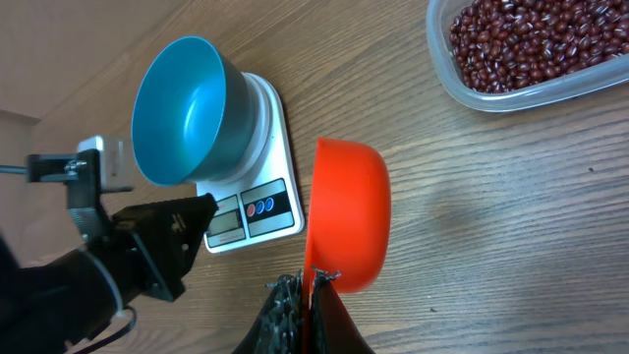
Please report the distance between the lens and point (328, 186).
about 11 cm
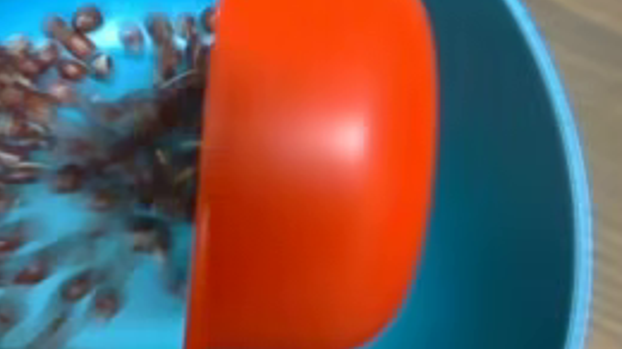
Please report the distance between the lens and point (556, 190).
about 15 cm
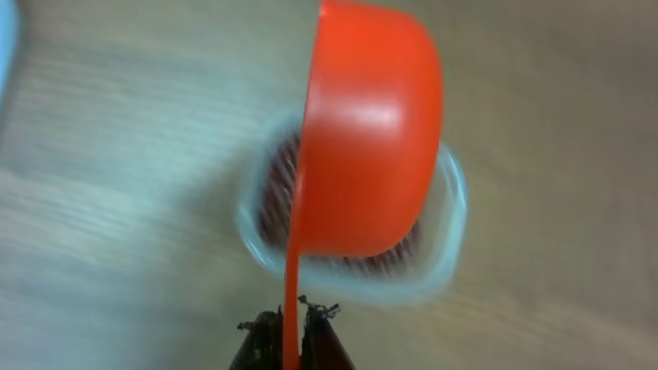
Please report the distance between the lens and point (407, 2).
about 40 cm
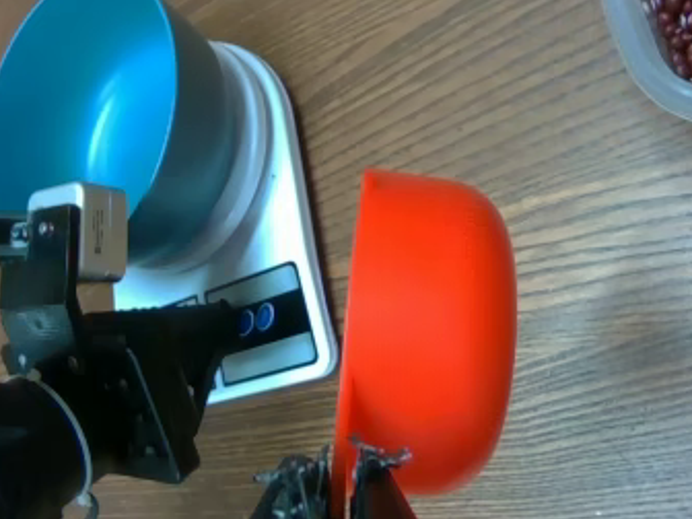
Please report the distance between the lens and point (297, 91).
about 40 cm
